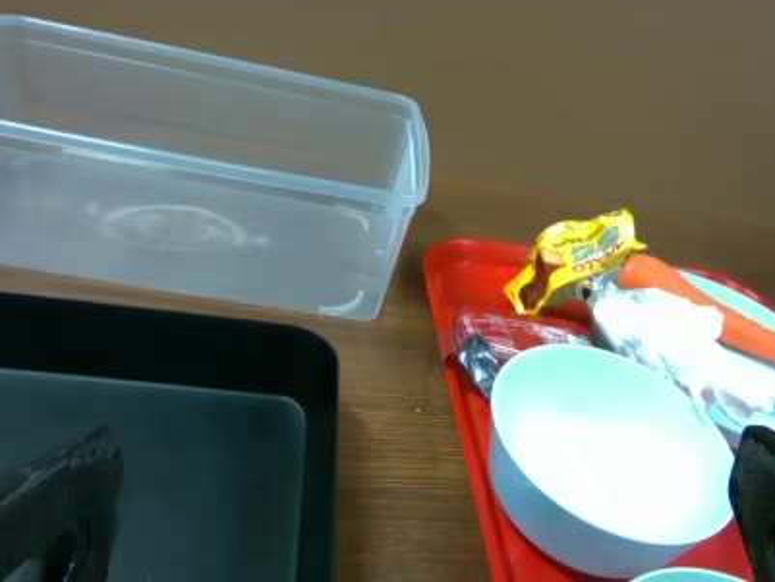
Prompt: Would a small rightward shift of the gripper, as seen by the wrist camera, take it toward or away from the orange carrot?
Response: toward

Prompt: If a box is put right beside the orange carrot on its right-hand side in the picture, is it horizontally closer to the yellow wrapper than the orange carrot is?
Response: no

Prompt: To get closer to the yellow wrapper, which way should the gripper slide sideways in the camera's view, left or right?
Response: right

